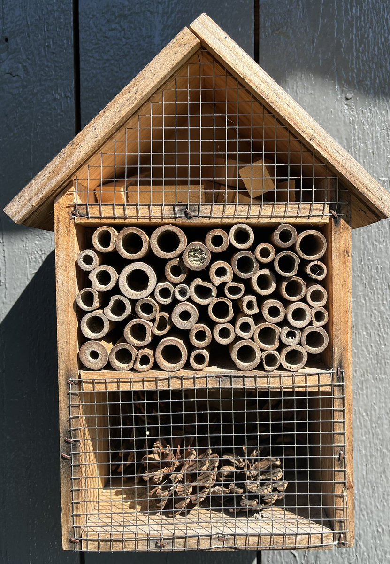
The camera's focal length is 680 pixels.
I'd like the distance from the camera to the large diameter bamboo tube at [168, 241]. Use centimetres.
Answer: about 37.5 centimetres
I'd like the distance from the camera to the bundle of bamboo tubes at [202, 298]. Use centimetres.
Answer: about 34.9 centimetres
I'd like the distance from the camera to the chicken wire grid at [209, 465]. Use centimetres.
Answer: about 36.9 centimetres
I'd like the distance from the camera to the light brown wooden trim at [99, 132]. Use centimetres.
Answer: about 33.6 centimetres
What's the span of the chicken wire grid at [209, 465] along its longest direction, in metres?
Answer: about 0.150 metres
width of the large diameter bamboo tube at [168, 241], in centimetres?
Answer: about 1.9 centimetres
